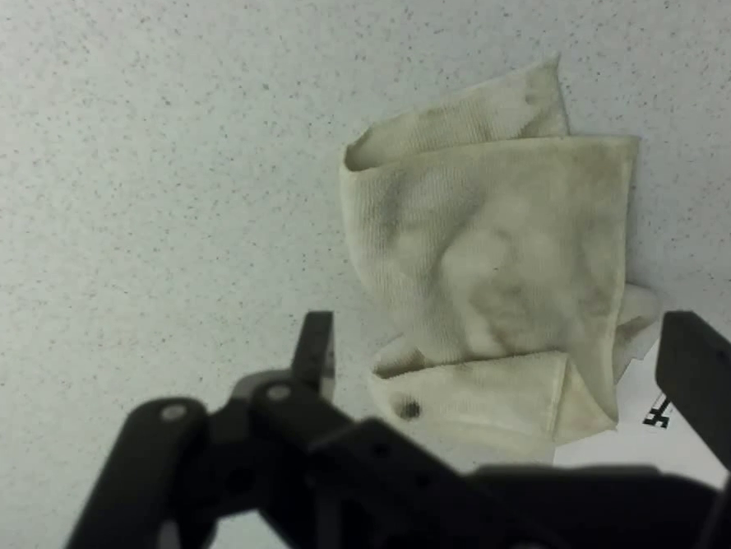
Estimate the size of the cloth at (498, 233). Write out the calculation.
True span: about 20.5 cm
Edges: (475, 87), (532, 448)
Span in pixels = sqrt((532 - 475)^2 + (448 - 87)^2) = 365 px
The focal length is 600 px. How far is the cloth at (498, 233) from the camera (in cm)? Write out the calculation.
Depth = focal length * true span / span in pixels = 600 * 20.5 / 365 = 33.7 cm
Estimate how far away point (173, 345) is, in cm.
36.2
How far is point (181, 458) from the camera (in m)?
0.10
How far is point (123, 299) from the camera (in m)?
0.35
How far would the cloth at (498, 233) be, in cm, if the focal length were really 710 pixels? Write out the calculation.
Depth = focal length * true span / span in pixels = 710 * 20.5 / 365 = 39.9 cm
